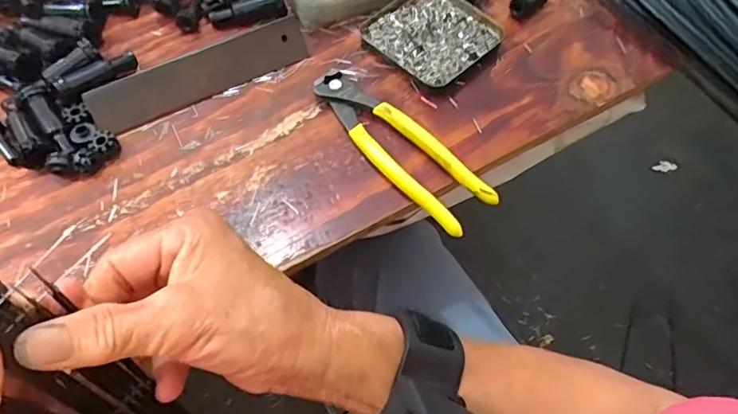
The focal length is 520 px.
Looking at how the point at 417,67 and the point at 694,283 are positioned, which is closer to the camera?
the point at 417,67

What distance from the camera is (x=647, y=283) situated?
1.017 meters

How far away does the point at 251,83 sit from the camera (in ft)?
1.370

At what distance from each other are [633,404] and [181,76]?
0.379m

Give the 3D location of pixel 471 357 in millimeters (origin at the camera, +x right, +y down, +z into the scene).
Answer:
(54, 79, 272)

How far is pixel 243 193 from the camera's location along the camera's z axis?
1.229 feet

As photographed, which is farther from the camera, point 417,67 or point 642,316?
point 642,316

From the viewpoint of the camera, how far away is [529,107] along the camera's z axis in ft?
1.330

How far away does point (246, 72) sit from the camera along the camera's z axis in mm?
421

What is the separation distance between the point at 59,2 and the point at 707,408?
54.5cm

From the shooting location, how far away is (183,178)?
1.247ft

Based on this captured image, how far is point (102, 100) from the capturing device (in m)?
0.387

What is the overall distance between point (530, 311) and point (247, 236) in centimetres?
85.0

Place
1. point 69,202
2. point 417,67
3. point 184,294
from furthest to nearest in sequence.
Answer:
point 417,67 > point 69,202 > point 184,294

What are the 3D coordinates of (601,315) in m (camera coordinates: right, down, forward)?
(0.491, 0.230, 1.094)

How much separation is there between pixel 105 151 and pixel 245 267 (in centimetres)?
20.9

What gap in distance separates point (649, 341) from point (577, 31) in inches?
33.77

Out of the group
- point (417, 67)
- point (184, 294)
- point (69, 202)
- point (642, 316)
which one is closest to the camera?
point (184, 294)

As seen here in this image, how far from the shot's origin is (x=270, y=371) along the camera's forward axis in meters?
0.225

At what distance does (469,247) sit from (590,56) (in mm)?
780

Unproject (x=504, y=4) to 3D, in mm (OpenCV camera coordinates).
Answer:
(119, -179, 455)

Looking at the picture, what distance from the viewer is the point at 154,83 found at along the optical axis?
400mm
